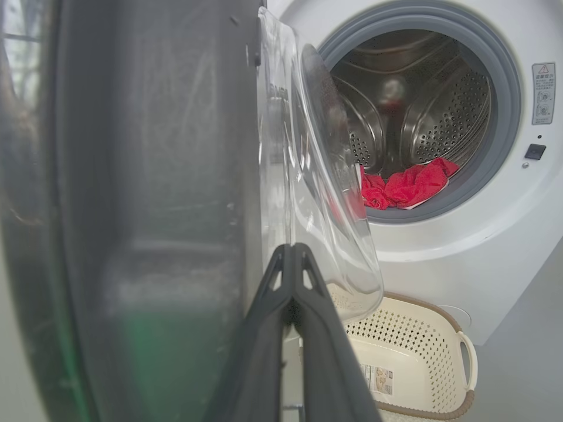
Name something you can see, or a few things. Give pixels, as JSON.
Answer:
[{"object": "door", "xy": [139, 206]}]

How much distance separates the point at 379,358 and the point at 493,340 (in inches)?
11.90

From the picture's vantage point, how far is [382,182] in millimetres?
580

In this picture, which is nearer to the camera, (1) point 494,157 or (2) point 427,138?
(1) point 494,157

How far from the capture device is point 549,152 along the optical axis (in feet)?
1.31

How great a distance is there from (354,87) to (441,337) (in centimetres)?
64.7

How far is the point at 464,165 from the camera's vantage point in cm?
48.4

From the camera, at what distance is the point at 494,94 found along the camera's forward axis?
0.39 meters

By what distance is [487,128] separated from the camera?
0.42 meters

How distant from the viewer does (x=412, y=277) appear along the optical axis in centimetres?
56.6

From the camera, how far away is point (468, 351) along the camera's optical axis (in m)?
0.48

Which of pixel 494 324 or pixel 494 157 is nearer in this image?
pixel 494 157

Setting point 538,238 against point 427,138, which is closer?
point 538,238

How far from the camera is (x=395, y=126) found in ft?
2.58

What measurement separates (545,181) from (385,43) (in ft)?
1.54

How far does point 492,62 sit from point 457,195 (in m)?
0.20

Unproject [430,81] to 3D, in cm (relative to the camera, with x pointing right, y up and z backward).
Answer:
(36.9, 32.0, -69.7)

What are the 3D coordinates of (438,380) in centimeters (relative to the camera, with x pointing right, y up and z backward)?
(31.6, -34.2, -53.8)
